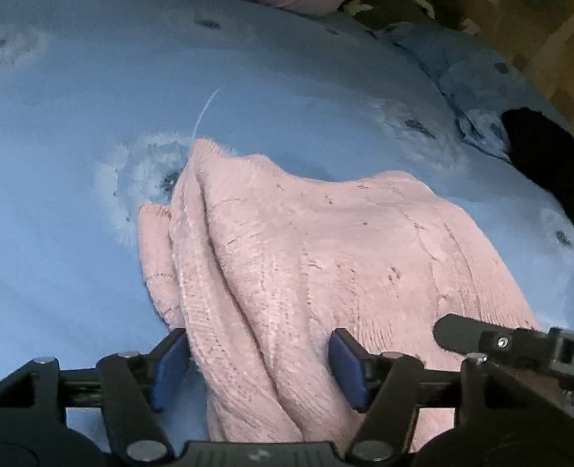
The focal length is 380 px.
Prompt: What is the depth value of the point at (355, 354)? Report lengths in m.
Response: 0.117 m

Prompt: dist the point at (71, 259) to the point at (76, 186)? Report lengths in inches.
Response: 2.5 in

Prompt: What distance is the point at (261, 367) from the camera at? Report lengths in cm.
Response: 13.6 cm

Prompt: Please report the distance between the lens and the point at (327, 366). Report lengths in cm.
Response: 13.9 cm

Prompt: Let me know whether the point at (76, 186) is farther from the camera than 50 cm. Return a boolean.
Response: False

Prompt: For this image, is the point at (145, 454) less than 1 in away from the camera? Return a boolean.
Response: False

